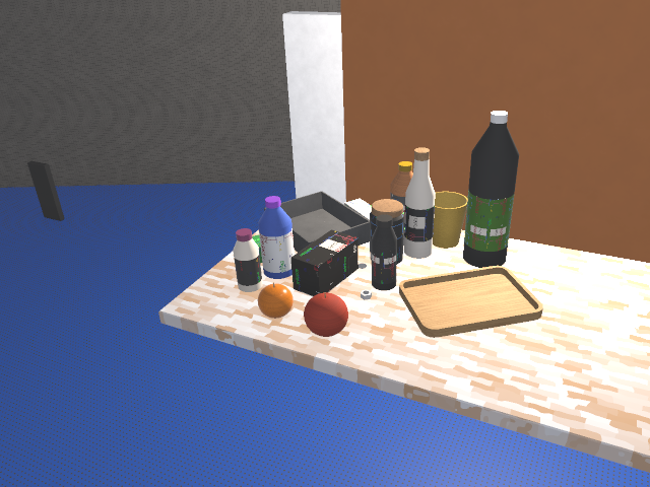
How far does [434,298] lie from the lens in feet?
3.625

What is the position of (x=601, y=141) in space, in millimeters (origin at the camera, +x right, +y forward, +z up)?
(681, 1442, 251)

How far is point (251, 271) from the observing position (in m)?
1.135

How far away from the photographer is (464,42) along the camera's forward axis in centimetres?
147.9

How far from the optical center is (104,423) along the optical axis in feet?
6.452

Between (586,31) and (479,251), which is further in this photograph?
(586,31)

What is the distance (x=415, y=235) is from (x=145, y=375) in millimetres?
1372

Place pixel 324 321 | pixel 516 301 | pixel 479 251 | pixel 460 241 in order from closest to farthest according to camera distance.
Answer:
pixel 324 321 < pixel 516 301 < pixel 479 251 < pixel 460 241

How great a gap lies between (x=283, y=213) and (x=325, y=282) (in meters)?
0.160

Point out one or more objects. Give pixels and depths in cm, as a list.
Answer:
- box (325, 263): 110.5 cm
- bottle (384, 255): 110.2 cm
- cup (448, 218): 122.6 cm

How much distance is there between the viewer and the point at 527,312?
1.030 meters

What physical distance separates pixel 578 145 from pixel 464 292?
614 millimetres

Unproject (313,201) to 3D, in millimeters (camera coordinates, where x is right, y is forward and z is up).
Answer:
(-29, 1441, 104)

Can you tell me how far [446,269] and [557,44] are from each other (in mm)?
634

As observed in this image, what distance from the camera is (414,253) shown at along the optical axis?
1237 millimetres

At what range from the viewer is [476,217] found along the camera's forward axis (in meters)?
1.153

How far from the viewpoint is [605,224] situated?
60.26 inches

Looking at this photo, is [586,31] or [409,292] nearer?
[409,292]
